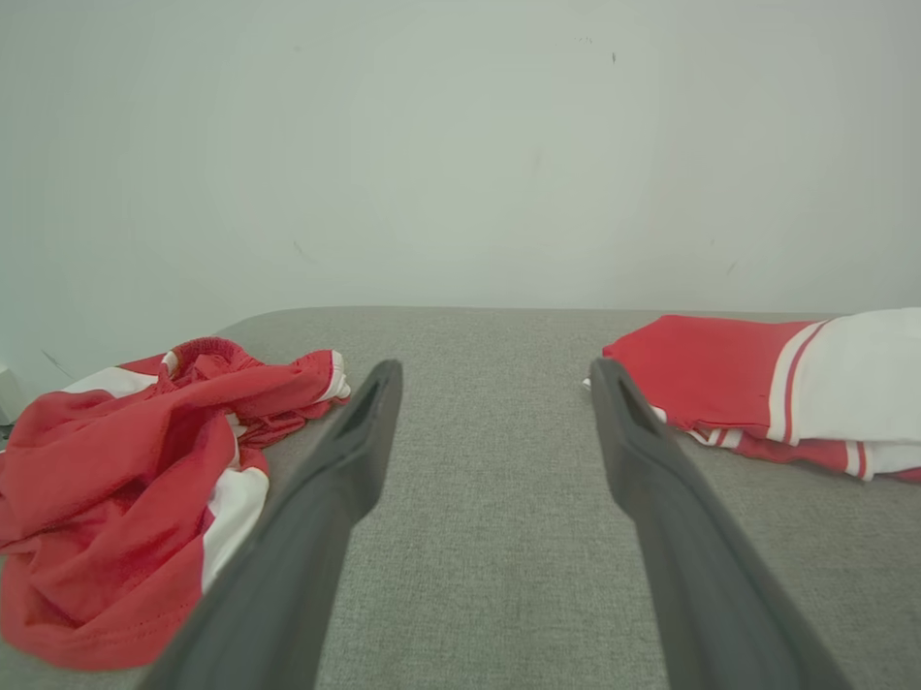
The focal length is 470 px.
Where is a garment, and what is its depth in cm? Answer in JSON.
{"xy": [116, 499], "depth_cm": 22.5}
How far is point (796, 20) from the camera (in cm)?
50.0
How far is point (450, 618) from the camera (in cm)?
20.6
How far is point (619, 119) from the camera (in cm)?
55.3
